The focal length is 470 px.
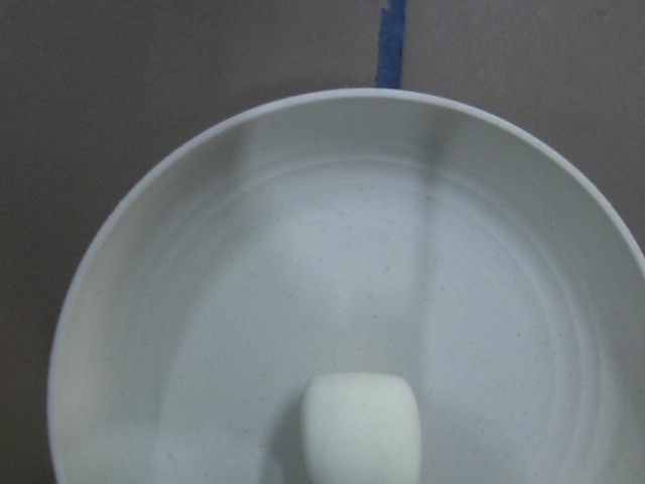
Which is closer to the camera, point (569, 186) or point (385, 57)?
point (569, 186)

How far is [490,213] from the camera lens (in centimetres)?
17.4

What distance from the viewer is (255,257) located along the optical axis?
0.577ft

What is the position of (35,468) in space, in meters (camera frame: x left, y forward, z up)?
(0.111, 0.179, -0.086)

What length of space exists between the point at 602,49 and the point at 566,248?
82mm

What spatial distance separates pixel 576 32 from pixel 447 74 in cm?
5.4

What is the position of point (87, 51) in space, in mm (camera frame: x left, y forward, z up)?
(90, 178, 74)

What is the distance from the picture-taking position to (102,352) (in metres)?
0.16

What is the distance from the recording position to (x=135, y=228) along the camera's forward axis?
0.513 feet

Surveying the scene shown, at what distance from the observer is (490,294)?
0.580ft

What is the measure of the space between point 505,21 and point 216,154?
124 mm

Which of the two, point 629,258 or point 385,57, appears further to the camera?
point 385,57

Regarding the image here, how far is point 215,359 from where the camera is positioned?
0.18m

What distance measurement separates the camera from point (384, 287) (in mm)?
176

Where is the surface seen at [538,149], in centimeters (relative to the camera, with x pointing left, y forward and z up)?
(-7.2, 15.6, 3.2)

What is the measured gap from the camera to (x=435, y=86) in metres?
0.18

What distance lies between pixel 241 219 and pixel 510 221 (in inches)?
3.91

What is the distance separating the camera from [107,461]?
158mm

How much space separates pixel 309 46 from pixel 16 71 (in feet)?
0.37

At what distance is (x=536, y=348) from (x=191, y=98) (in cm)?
16.2

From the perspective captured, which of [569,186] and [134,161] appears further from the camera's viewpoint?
[134,161]
